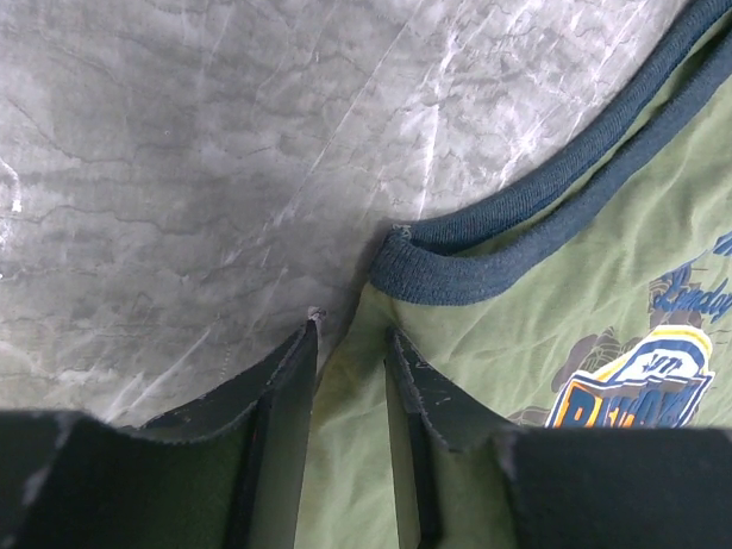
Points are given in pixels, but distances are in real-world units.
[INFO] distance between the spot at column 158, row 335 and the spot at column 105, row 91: 0.064 m.
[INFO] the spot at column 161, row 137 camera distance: 0.110 m.
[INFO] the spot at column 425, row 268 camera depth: 0.145 m.
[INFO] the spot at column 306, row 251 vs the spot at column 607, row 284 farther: The spot at column 607, row 284.
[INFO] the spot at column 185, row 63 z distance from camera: 0.106 m.
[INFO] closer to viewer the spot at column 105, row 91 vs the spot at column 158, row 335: The spot at column 105, row 91.
